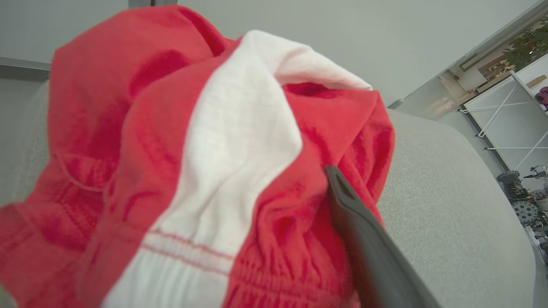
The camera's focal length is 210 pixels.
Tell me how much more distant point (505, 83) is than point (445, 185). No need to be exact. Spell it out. Seventy-six inches.
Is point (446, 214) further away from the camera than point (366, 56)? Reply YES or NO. NO.
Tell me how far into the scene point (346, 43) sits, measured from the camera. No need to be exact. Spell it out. Twenty-three inches.
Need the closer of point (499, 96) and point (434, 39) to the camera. Point (434, 39).
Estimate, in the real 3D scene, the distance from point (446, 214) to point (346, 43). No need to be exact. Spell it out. Twenty inches.
